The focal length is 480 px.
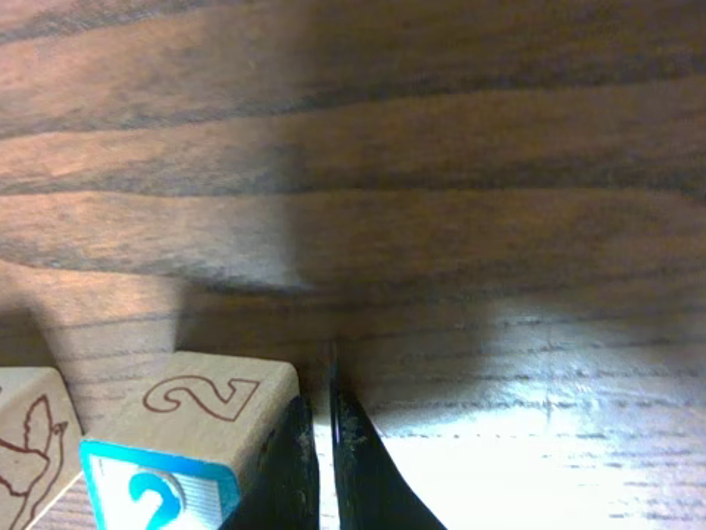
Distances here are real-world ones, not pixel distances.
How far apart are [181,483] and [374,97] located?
70 mm

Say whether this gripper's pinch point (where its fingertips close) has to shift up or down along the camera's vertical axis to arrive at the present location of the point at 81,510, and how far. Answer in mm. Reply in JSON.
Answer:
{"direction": "down", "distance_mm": 34}

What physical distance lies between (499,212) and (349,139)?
0.027 metres

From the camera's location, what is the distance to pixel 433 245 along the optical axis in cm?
8.3

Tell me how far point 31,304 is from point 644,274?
12.6 centimetres

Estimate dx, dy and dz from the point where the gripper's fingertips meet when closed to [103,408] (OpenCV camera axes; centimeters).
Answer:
(-5.3, 0.1, 1.8)

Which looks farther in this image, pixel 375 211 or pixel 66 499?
pixel 66 499

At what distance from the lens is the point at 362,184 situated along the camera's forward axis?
0.270 ft

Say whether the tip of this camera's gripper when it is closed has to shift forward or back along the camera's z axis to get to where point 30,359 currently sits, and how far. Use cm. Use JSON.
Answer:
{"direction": "forward", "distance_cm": 1.8}

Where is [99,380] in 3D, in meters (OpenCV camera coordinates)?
(-0.061, 0.028, 0.110)

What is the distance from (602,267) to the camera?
0.079 metres

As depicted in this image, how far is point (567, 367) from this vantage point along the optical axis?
85mm

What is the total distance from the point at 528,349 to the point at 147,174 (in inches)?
3.06

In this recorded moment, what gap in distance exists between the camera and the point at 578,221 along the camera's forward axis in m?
0.077

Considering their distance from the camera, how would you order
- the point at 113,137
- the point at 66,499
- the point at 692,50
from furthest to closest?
1. the point at 66,499
2. the point at 113,137
3. the point at 692,50

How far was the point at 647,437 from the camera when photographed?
86mm

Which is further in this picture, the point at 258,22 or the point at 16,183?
the point at 16,183

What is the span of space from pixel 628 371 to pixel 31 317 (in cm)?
12.6

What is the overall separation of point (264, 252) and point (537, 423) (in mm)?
59

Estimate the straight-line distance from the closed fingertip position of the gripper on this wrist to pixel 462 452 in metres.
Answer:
0.030

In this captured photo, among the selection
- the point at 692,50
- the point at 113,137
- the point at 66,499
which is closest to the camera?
the point at 692,50

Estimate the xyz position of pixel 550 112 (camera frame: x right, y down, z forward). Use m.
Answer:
(0.029, -0.023, 0.073)

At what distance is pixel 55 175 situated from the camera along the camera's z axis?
3.72 inches

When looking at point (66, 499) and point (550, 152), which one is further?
point (66, 499)

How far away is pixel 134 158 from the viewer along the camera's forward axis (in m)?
0.089

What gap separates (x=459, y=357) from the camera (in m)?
0.089

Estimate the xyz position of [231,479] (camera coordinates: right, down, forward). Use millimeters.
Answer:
(-19, 34, 74)
